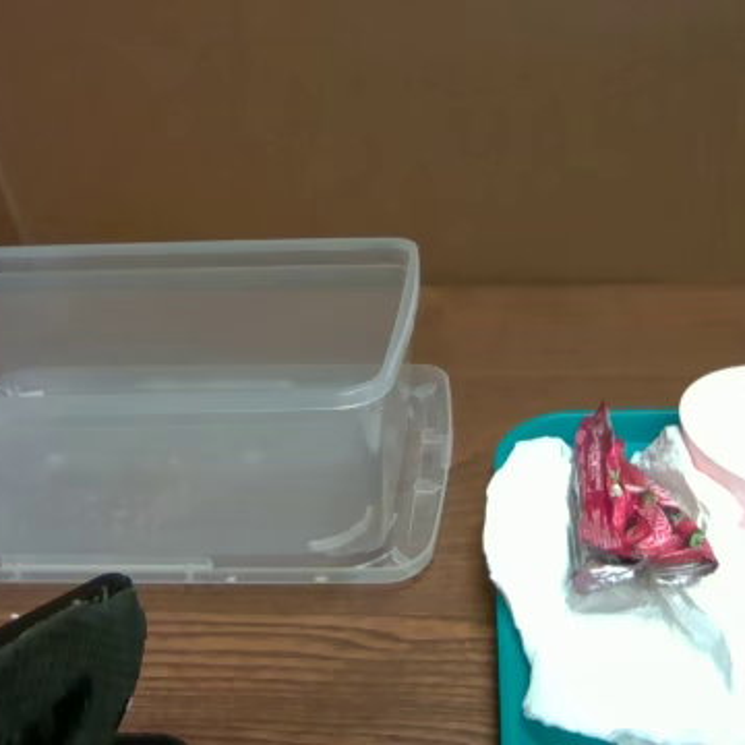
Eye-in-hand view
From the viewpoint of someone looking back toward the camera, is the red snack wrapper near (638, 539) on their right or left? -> left
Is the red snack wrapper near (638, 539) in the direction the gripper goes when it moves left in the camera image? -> no
